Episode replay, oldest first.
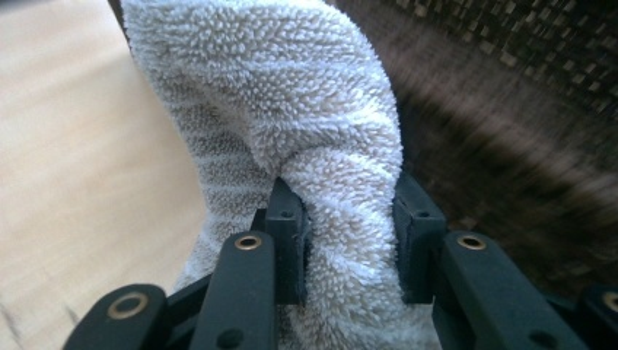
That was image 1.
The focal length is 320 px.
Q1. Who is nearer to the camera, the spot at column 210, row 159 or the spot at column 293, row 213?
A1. spot at column 293, row 213

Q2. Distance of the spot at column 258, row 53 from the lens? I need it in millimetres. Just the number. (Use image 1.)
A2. 88

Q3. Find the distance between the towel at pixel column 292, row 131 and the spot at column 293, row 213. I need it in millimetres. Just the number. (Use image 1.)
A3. 24

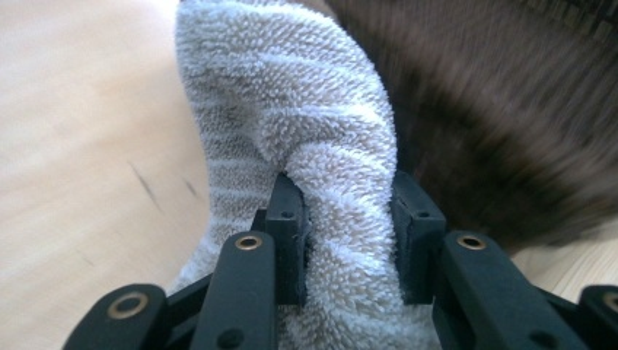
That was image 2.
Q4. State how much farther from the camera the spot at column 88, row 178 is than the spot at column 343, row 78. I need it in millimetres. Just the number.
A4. 96

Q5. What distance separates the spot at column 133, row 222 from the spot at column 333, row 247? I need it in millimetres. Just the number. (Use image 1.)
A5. 148

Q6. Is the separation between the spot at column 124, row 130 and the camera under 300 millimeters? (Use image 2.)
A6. Yes.

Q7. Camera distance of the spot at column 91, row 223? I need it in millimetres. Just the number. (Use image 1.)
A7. 180

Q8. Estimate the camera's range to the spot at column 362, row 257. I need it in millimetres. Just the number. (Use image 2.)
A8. 83

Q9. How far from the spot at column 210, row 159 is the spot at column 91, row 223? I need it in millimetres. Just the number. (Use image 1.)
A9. 109

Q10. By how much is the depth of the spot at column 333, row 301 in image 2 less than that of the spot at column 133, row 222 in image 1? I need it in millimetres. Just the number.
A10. 102

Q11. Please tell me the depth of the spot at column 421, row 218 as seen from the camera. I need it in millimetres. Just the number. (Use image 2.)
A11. 79

